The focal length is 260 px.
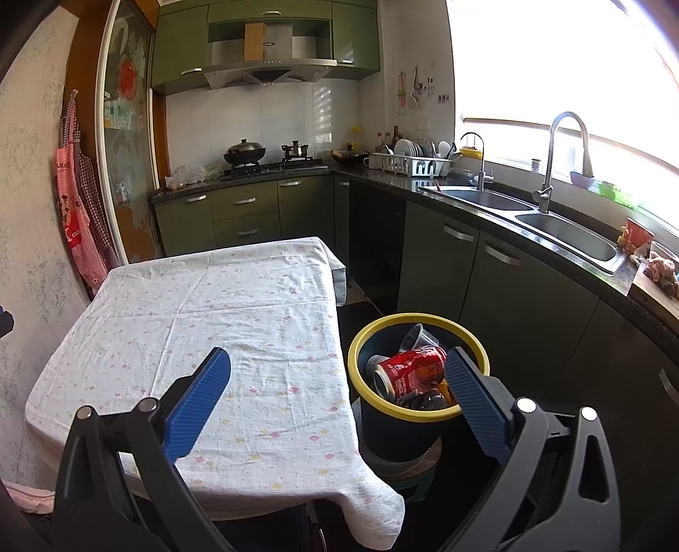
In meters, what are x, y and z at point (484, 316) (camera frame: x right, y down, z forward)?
(0.448, 0.114, 0.696)

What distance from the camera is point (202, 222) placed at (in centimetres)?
154.1

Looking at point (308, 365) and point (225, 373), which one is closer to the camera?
point (225, 373)

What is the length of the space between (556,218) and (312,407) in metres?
1.003

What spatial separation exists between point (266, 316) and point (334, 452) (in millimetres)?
251

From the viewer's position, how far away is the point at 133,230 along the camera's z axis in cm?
110.1

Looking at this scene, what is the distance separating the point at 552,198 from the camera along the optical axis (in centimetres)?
78.9

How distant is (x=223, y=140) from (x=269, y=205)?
78.0 cm

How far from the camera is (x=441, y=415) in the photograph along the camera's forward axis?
0.936ft

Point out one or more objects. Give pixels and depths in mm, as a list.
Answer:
- table (191,306): 437 mm
- yellow-rimmed bin (418,365): 359 mm

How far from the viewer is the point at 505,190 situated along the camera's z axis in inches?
40.15

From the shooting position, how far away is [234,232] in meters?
1.643

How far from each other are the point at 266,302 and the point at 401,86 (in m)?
1.878

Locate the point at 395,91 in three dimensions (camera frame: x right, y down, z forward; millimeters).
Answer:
(444, -1416, 1581)

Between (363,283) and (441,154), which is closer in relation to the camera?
(441,154)

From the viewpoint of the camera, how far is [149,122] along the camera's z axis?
47.75 inches

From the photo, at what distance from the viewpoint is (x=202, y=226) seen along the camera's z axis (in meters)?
1.553

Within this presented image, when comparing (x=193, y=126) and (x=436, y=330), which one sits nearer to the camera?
(x=436, y=330)
